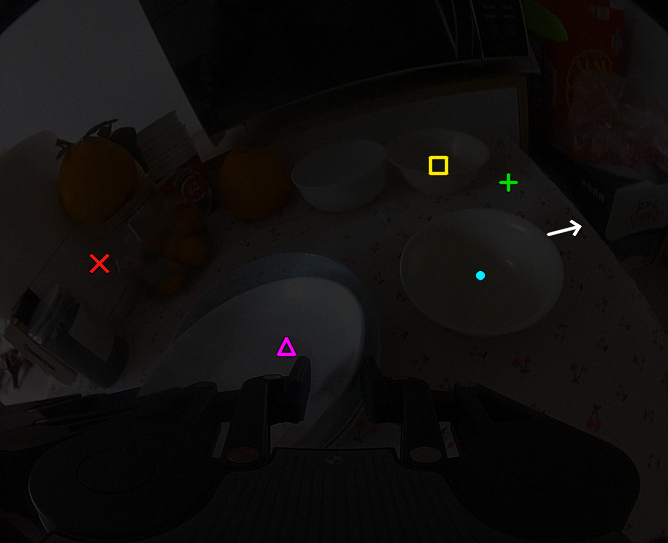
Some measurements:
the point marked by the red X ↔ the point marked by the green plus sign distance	0.483 metres
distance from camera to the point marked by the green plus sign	0.299 metres
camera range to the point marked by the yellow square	0.348 metres
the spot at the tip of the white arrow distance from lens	0.227 metres
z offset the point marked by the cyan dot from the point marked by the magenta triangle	0.057 metres
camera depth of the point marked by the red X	0.293 metres
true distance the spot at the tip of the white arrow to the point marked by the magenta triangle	0.282 metres
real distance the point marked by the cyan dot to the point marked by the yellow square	0.179 metres
